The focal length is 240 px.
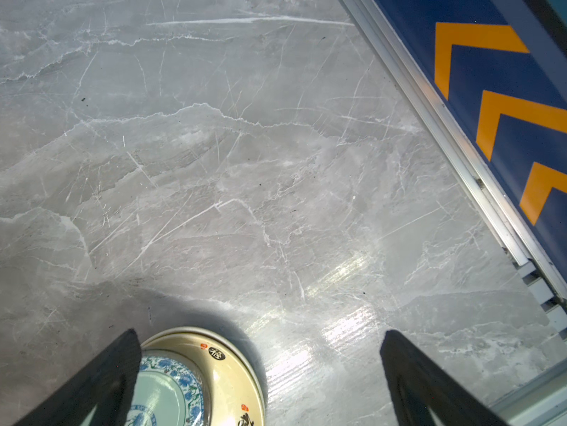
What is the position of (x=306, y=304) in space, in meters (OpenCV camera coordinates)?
(0.022, 0.087, 0.249)

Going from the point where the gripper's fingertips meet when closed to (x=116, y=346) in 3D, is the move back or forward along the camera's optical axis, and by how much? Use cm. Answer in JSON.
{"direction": "back", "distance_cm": 1.9}

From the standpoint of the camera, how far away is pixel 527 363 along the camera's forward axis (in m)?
0.251

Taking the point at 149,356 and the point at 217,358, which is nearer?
the point at 149,356

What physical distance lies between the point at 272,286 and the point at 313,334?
0.061 meters

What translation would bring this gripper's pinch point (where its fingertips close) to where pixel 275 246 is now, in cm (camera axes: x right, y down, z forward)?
(-0.1, -1.6, 15.5)

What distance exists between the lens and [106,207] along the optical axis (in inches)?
9.79

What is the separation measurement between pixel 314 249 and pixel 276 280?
0.050m

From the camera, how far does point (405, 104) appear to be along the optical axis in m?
0.258

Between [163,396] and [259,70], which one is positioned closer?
[163,396]

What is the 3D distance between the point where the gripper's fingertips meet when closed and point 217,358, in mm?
172

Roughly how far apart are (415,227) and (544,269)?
5.63 inches

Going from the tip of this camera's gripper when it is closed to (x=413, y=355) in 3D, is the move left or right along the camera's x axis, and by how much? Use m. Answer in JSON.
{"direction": "right", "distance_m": 0.052}

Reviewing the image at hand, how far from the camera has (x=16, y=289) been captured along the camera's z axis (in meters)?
0.244

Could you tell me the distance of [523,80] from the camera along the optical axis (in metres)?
0.226

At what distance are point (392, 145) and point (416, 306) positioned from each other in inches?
6.05

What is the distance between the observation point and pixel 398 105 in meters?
0.257

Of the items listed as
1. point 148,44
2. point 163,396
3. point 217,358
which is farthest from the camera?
point 148,44

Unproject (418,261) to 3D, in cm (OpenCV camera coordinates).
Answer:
(13.4, 4.5, 25.2)

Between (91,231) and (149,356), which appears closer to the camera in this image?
(149,356)

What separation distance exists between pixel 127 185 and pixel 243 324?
0.189 meters

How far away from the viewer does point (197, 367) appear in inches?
8.64

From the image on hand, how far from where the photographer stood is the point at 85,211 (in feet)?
0.814

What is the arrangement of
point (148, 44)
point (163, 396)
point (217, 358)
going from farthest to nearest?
point (148, 44) > point (217, 358) > point (163, 396)

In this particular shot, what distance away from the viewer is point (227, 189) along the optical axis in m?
0.252

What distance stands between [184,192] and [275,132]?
0.116m

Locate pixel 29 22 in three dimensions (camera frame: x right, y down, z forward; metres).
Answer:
(-0.304, -0.213, 0.254)
